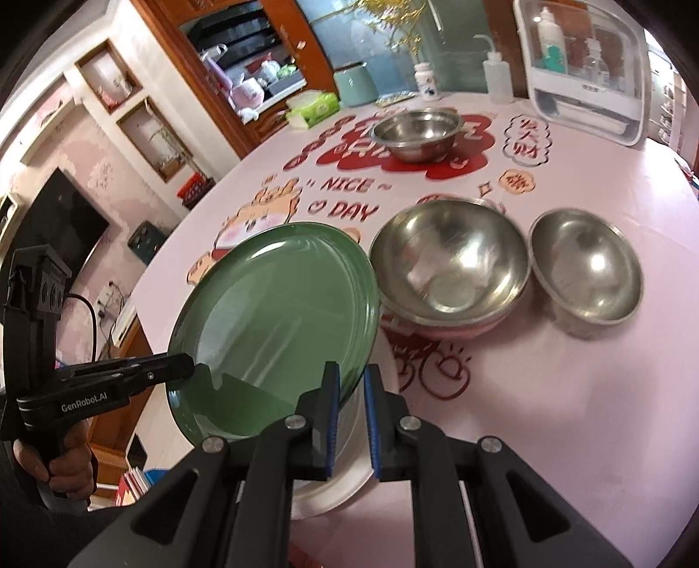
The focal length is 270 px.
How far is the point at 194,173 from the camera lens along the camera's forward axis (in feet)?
4.657

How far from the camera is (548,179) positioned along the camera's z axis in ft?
0.846

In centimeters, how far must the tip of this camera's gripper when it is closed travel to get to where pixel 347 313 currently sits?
3.4

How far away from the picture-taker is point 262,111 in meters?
1.279

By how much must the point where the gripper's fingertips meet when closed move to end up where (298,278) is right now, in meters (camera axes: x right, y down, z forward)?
(-0.035, -0.051, 0.042)

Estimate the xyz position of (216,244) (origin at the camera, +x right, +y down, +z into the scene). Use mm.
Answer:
(-250, -105, 447)

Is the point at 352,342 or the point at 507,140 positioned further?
the point at 507,140

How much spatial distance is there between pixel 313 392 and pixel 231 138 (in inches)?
63.42

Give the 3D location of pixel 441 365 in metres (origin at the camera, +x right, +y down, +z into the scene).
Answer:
(0.073, 0.052, 0.203)

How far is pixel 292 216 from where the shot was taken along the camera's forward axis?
0.394 metres

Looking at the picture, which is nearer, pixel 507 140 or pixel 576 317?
pixel 576 317

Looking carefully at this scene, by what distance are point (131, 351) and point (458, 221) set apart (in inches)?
69.20

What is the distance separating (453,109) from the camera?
440 mm

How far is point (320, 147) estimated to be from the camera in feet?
1.695

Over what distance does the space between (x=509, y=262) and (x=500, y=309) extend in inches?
1.68

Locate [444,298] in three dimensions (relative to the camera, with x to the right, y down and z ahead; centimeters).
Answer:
(7.5, -0.2, 20.5)

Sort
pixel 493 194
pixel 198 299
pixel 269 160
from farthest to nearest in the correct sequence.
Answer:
pixel 269 160 → pixel 493 194 → pixel 198 299

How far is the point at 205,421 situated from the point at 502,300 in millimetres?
221

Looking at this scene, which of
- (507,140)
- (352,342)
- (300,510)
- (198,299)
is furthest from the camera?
(507,140)

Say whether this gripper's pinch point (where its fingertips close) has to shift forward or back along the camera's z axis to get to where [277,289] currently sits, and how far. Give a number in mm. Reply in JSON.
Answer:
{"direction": "forward", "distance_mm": 47}

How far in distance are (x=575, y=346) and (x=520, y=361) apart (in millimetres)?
55

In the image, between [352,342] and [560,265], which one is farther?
[560,265]

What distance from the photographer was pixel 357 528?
0.152m

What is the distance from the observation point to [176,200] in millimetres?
1432

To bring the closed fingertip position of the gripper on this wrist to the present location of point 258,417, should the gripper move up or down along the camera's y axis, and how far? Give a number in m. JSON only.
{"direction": "down", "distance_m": 0.036}

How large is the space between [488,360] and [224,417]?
0.202m

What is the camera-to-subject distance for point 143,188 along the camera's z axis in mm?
1272
